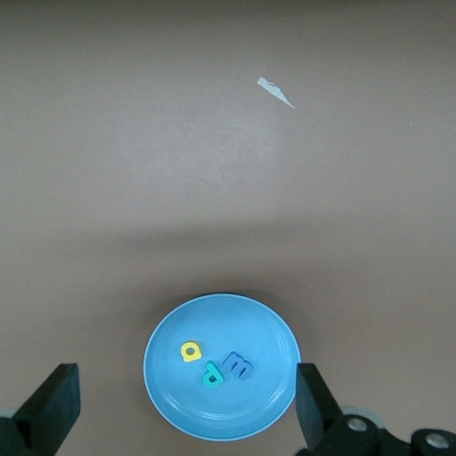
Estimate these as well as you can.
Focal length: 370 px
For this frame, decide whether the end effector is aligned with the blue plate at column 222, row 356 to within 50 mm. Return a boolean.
False

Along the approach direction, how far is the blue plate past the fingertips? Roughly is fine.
Roughly 302 mm ahead of the tips.

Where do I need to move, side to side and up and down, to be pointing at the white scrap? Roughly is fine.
70 mm right and 215 mm up should do it.

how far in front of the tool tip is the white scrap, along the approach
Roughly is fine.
294 mm.

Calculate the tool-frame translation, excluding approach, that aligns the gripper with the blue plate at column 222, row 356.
The in-plane displacement from the gripper axis to the blue plate at column 222, row 356 amounts to 24 mm right and 126 mm down.

